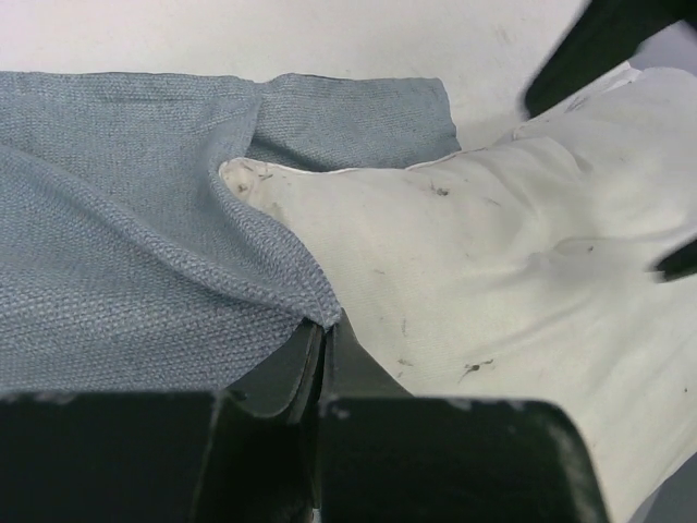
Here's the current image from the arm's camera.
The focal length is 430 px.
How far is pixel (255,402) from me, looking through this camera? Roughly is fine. Around 70 millimeters
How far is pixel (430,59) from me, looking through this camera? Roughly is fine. Around 467 millimeters
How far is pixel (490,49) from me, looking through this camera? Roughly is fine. Around 516 millimeters
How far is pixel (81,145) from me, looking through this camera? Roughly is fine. Around 280 millimeters
